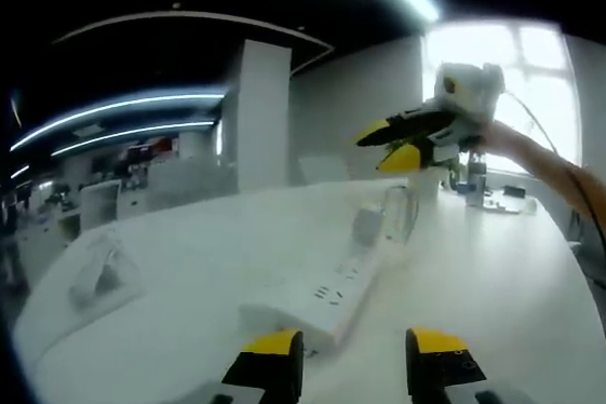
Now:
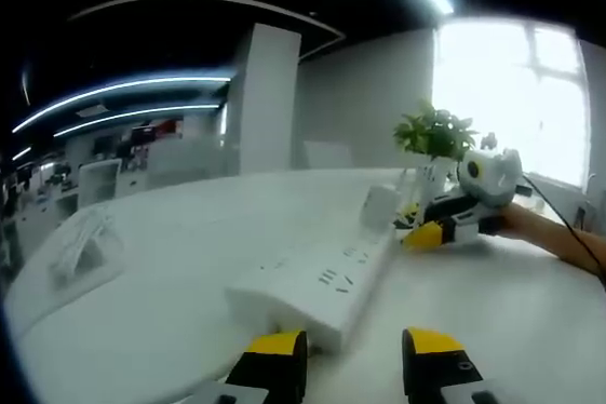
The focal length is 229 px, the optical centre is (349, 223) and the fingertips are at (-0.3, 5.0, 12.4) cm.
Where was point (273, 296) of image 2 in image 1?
[277, 310]
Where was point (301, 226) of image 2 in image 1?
[302, 243]
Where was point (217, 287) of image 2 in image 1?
[227, 305]
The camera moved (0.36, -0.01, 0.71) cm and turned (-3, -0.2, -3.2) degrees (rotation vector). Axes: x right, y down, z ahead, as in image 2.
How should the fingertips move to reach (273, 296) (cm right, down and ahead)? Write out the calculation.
In image 1: (277, 310)
Lens distortion: small
With the camera's turn undone = (277, 310) rotated by (3, 0.2, 3.2) degrees = (275, 292)
Parallax in y = 292 − 296 = -4 px, too small to triangulate
Depth by eye ≈ 11.9 cm
Right of the camera ≈ -4.2 cm
Down from the camera ≈ 4.1 cm
From the fingertips = (right, down, depth) − fingertips = (-4.2, 4.1, 11.9) − (-0.3, 5.0, 12.4) = (-3.9, -0.9, -0.5) cm
Between the fingers? maybe
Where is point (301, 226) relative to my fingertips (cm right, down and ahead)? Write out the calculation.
In image 1: (302, 243)
Lens distortion: small
With the camera's turn undone = (302, 243) rotated by (3, 0.2, 3.2) degrees = (302, 228)
Parallax in y = 228 − 226 = 2 px, too small to triangulate
Depth by eye ≈ 36.6 cm
Right of the camera = (x − centre x) × depth ÷ focal length = (301 − 349) × 36.6 ÷ 229 = -7.7 cm
Down from the camera = (y − centre y) × depth ÷ focal length = (226 − 223) × 36.6 ÷ 229 = 0.5 cm
From the fingertips = (right, down, depth) − fingertips = (-7.7, 0.5, 36.6) − (-0.3, 5.0, 12.4) = (-7.4, -4.5, 24.2) cm
Between the fingers? no
